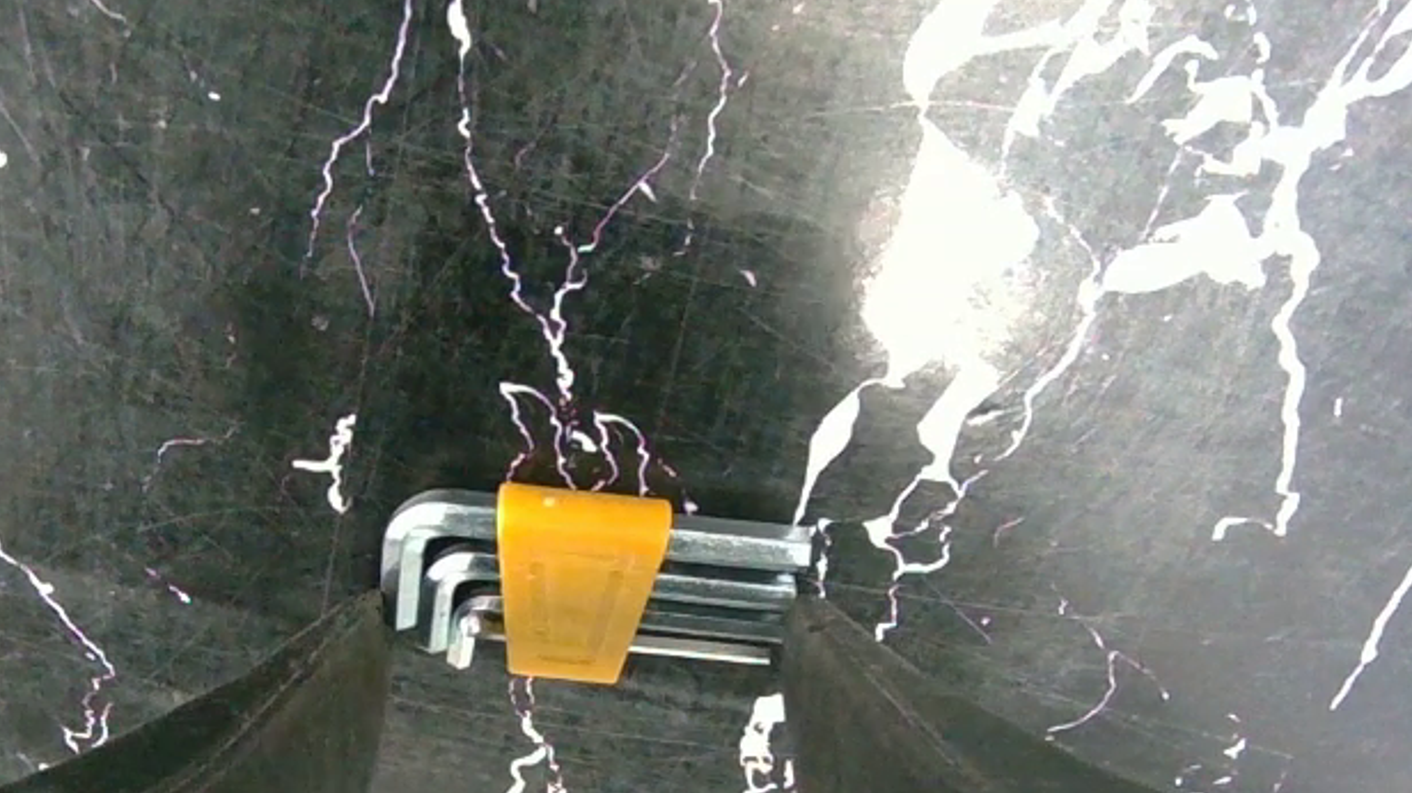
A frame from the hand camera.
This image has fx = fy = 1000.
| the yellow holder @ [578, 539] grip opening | 2 centimetres |
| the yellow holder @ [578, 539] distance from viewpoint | 14 centimetres |
